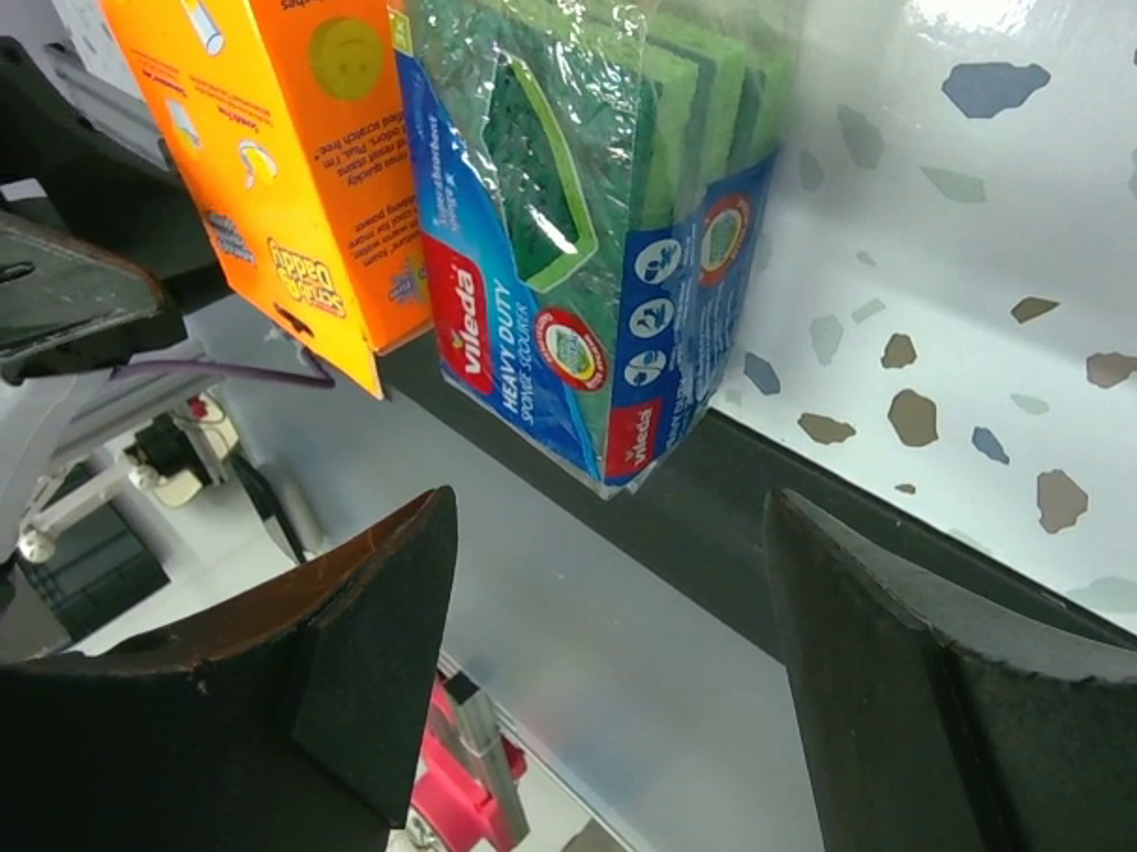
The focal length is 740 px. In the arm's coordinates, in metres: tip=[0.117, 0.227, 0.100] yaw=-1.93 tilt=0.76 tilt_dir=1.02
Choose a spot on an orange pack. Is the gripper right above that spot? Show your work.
Orange pack: pixel (256, 49)
Going straight down, the gripper lands at: (845, 308)
Gap right in the image ≈ -0.111 m
Gap up in the image ≈ 0.063 m
Image right, in the arm's axes = (cos(yaw), sin(yaw)) = (cos(-1.93), sin(-1.93)) = (-0.352, -0.936)
Image up, in the arm's axes = (-sin(yaw), cos(yaw)) = (0.936, -0.352)
Move = gap right * image right + gap up * image up = -0.111 * (-0.352, -0.936) + 0.063 * (0.936, -0.352) = (0.098, 0.082) m
Goal = tip + move = (0.117, 0.227) + (0.098, 0.082) = (0.215, 0.309) m
Distance to move = sqrt(0.098^2 + 0.082^2) = 0.128 m
Lined up (within 0.02 m)? 0.128 >= 0.02, so no
